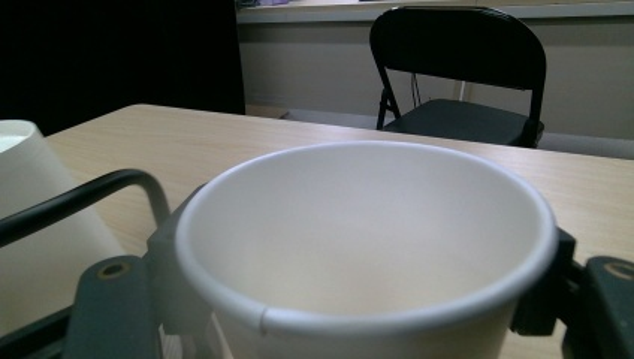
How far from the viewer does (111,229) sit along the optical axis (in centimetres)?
29.0

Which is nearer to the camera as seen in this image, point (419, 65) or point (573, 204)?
point (573, 204)

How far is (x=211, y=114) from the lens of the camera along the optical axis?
0.536 m

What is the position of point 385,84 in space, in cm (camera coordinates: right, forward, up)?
(21.8, 103.0, 30.0)

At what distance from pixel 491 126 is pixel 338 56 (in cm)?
80.1

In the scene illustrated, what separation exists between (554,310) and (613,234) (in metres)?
0.250

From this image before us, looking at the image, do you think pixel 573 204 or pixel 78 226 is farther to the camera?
pixel 573 204

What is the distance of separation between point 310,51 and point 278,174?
5.117 ft

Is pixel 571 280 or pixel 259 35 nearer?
pixel 571 280

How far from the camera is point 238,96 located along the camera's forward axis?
1.437m

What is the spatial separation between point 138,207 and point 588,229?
0.395 meters

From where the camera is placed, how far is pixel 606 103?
1142 mm

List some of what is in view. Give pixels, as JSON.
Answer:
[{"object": "single paper cup", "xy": [367, 247]}]

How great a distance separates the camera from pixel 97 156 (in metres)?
0.428

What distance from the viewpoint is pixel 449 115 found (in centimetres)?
103.3

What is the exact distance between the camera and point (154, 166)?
38.9 cm

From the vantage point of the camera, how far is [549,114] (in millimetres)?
1231

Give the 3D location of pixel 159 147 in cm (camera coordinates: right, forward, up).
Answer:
(-21.1, 43.6, 4.3)
